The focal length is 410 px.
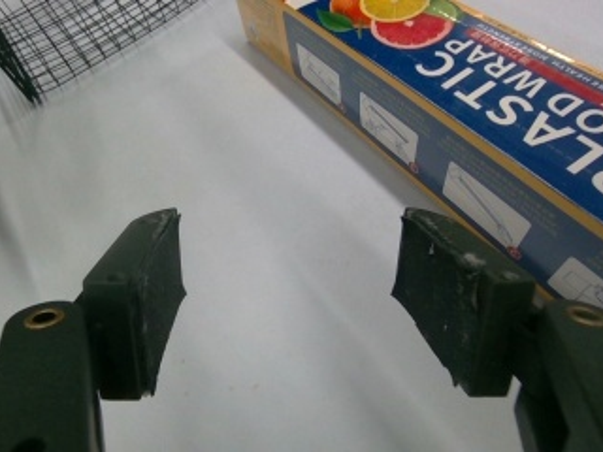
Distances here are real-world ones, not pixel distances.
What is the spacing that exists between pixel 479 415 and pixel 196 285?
4.90 inches

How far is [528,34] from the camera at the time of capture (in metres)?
0.242

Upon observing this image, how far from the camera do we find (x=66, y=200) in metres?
0.232

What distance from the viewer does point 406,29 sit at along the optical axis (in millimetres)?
177

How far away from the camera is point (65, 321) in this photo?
64 millimetres

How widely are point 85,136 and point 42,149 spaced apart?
32 millimetres

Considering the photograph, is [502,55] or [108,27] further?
[108,27]

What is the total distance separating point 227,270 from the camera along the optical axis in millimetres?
191

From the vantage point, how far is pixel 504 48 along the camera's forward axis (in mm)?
162

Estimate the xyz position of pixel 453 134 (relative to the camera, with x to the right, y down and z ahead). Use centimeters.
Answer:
(5.5, -3.3, 15.4)

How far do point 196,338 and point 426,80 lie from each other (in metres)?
0.141

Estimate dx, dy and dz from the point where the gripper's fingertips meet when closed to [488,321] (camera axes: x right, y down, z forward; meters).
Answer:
(0.034, 0.011, -0.037)

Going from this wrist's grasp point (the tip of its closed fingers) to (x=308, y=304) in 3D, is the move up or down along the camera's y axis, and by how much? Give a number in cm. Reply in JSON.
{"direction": "down", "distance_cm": 2.7}

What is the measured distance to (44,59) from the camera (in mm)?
311

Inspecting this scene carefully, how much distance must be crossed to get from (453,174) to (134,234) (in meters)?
0.128

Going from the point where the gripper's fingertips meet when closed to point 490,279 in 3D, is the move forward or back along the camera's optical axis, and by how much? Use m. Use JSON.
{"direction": "back", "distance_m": 0.038}

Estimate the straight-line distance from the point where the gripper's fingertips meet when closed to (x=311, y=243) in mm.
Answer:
80

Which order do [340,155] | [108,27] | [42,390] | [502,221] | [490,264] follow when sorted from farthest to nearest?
[108,27] → [340,155] → [502,221] → [490,264] → [42,390]

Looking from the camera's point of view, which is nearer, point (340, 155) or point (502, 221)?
point (502, 221)

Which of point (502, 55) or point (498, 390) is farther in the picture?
point (502, 55)

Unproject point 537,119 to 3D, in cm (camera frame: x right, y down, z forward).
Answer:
(7.8, -3.5, 14.3)

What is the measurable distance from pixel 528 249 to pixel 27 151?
0.293 m

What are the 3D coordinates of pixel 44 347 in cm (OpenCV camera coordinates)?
(-3.9, 1.8, 5.8)

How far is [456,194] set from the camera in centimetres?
17.4

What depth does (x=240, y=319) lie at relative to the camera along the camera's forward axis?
0.177 metres

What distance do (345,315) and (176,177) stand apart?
12.3 centimetres

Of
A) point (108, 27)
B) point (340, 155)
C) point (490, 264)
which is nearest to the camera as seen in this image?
point (490, 264)
